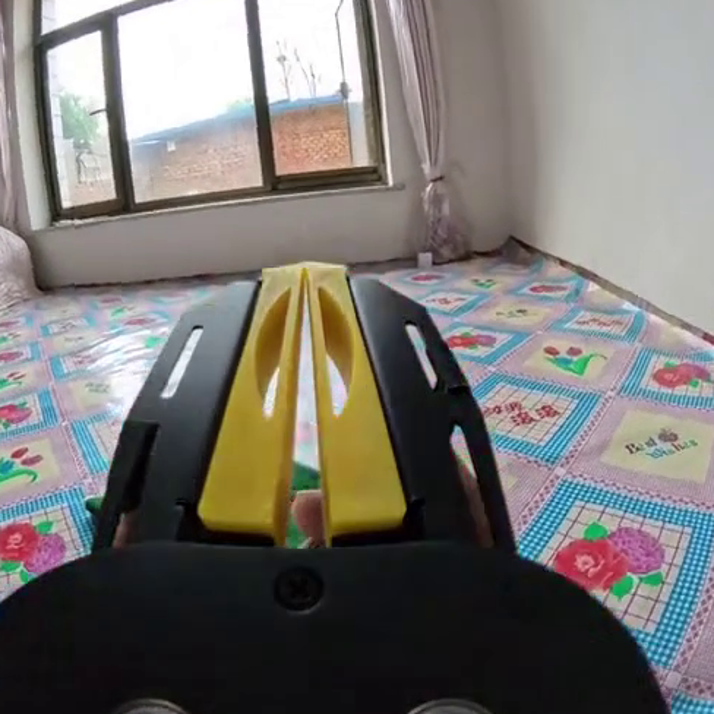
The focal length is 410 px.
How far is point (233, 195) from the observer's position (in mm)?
2680

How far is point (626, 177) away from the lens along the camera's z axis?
1371mm

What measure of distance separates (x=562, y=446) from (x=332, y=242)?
2.096 meters

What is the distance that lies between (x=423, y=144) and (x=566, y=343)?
1.564 meters

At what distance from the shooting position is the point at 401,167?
2418 millimetres

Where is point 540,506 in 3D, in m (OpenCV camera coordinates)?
(0.347, 0.292, 0.731)

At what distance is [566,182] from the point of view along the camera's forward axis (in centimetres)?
181.2

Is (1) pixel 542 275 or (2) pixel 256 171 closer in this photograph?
(1) pixel 542 275

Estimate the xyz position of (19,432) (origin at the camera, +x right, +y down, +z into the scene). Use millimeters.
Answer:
(-1029, 286, 1017)

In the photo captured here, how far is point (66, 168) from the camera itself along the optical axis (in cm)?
259.7

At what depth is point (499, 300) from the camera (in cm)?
176.0

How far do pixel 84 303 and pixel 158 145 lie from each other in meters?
1.326

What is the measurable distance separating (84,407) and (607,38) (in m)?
2.393

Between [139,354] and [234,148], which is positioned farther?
[234,148]

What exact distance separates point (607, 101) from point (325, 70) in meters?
1.919

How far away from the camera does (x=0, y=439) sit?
3.175 ft

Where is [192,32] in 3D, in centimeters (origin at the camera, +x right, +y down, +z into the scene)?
(-116.2, -229.3, 218.9)

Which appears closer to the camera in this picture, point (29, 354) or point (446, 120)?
point (29, 354)

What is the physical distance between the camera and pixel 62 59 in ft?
7.080

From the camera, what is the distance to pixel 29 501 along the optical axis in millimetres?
767

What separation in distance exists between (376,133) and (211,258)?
4.697 ft
